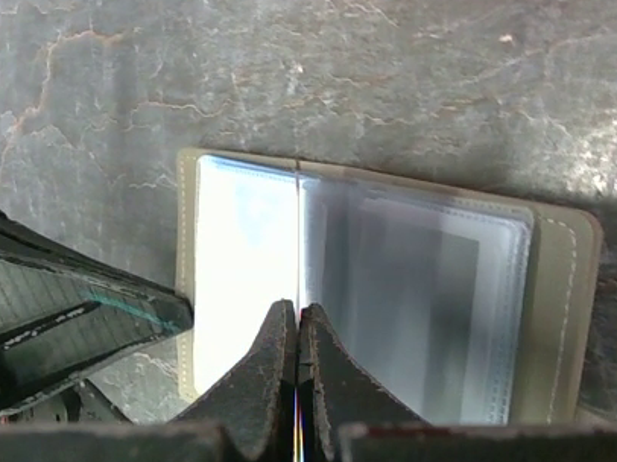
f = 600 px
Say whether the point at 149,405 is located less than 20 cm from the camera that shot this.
No
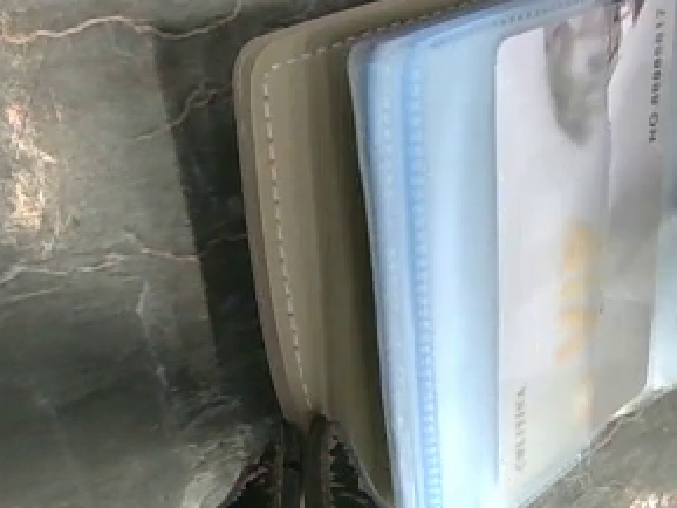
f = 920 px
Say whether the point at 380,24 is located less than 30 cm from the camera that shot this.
Yes
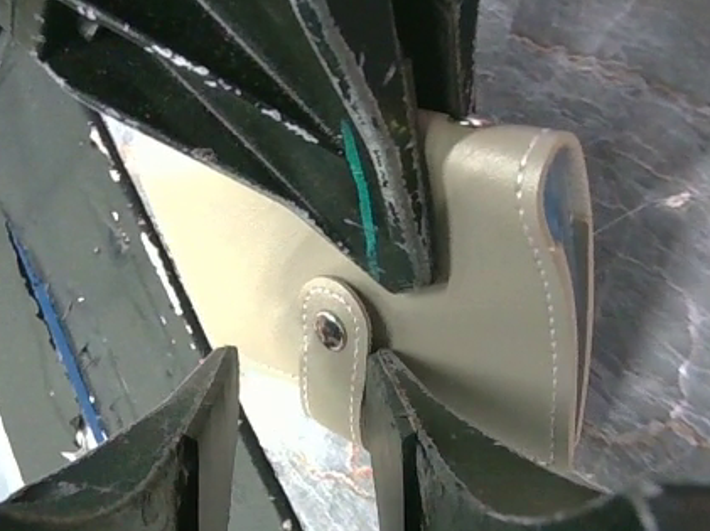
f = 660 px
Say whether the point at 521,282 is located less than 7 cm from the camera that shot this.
No
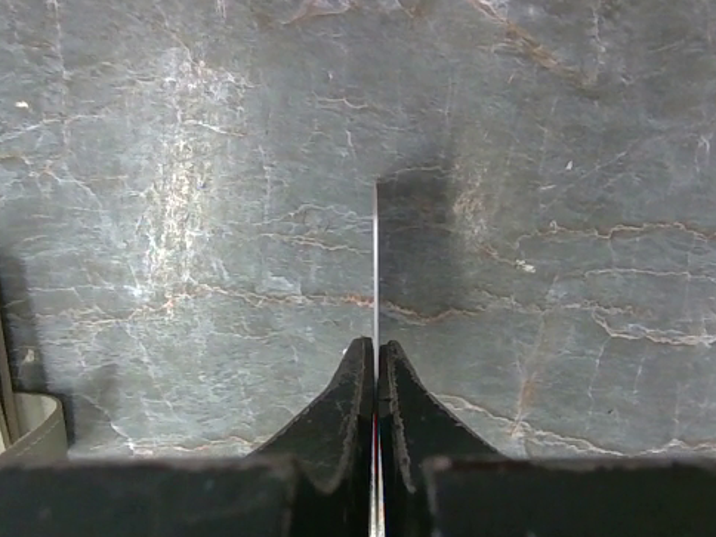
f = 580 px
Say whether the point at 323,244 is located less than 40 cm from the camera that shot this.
Yes
